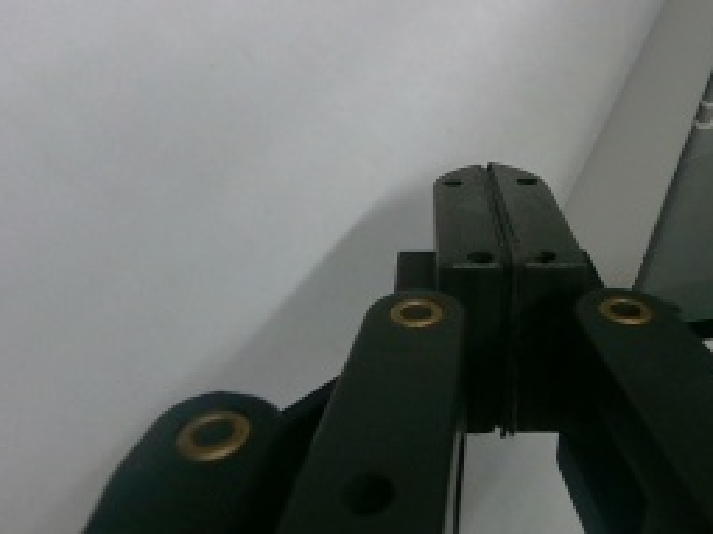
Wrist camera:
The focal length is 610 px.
- point [241, 82] to point [152, 334] dist (m): 0.050
- point [515, 236] camera distance (m): 0.088
- point [569, 118] distance from viewpoint (m): 0.130
- point [241, 82] camera range (m): 0.117
- point [434, 23] camera range (m): 0.133
